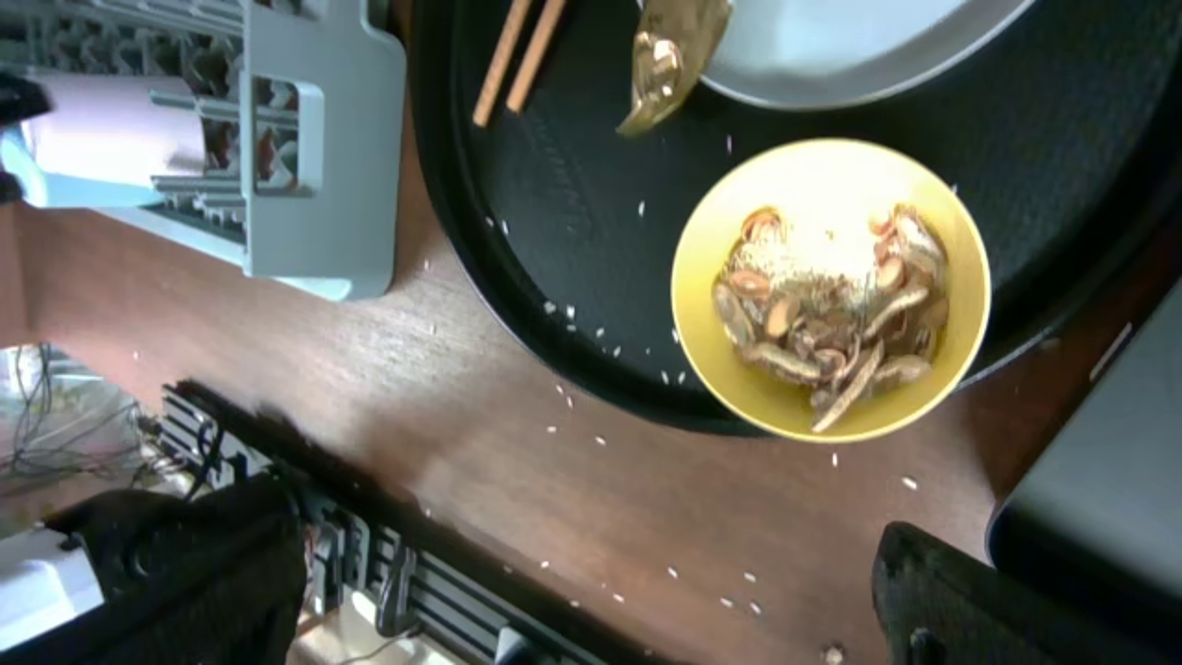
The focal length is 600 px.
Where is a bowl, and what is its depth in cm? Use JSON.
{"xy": [826, 178], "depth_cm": 25.4}
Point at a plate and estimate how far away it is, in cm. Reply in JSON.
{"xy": [832, 54], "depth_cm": 25.7}
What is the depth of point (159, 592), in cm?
6.7
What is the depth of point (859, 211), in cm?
26.1
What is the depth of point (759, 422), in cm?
25.7
